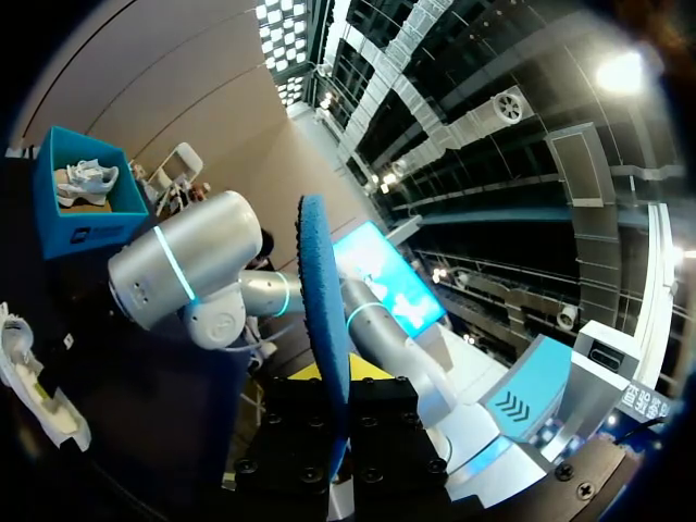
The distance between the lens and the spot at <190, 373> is 0.50 m.
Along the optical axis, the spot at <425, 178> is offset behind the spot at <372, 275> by 4.23 m.
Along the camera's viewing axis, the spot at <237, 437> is 1.18 m out.
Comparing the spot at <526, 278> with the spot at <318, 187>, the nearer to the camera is the spot at <318, 187>.
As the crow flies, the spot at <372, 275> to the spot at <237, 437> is 1.67 m.
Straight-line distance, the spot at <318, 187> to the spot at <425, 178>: 4.96 m.
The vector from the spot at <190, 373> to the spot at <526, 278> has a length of 6.62 m.
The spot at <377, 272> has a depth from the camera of 1.85 m.
